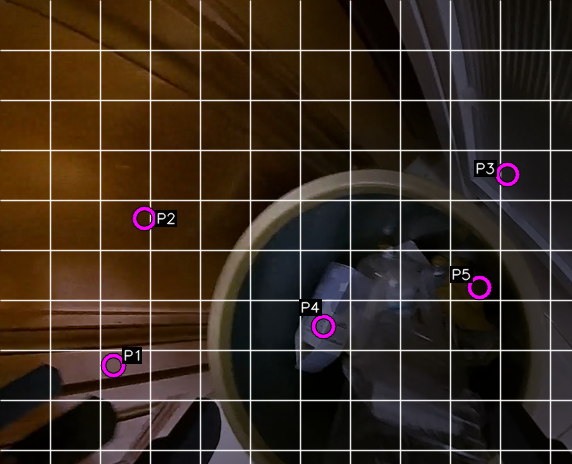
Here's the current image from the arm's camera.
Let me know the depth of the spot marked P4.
~28.6 cm.
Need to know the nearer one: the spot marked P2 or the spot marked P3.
The spot marked P2.
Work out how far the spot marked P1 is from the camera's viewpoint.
~26.0 cm.
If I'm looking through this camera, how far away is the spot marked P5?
~25.0 cm.
